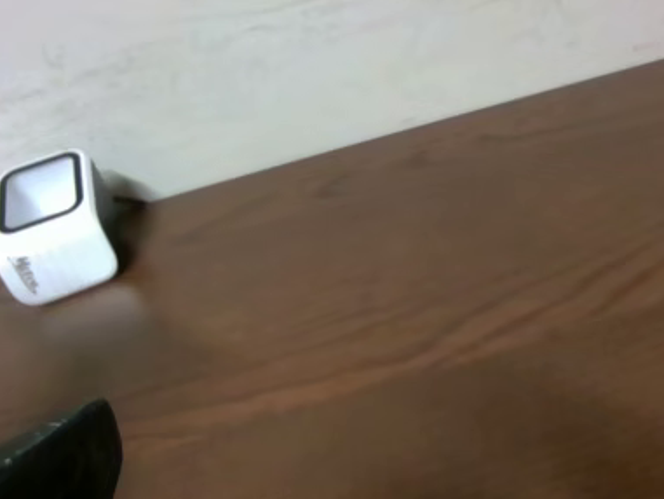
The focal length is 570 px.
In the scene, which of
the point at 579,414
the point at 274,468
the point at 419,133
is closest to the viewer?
the point at 579,414

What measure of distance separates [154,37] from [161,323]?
0.276 meters

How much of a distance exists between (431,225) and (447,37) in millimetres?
230

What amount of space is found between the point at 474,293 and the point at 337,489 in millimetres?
149

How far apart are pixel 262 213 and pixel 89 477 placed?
0.445 metres

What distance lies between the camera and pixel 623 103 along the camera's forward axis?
0.510 metres

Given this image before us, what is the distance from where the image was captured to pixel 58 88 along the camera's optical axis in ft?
1.841

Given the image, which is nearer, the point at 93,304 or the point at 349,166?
the point at 93,304

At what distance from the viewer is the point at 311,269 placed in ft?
1.423

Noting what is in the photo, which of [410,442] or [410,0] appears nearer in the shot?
[410,442]

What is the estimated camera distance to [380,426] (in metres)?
0.293

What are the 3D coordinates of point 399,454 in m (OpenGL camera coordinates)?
(0.034, -0.100, -0.276)

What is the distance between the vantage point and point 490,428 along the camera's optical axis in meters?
0.271

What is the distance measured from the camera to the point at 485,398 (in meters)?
0.286

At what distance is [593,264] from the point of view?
13.49 inches

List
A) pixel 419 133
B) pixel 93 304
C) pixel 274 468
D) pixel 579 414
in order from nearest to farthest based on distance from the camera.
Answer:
pixel 579 414
pixel 274 468
pixel 93 304
pixel 419 133

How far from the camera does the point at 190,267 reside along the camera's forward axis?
490 mm

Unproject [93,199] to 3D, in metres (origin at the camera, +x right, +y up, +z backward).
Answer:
(-0.200, 0.042, -0.504)

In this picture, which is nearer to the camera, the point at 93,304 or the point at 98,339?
the point at 98,339

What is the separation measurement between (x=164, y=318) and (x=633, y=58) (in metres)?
0.535

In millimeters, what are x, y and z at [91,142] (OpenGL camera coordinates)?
(-236, 107, -590)

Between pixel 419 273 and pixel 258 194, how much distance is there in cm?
23.3

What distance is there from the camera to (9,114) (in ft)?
1.876
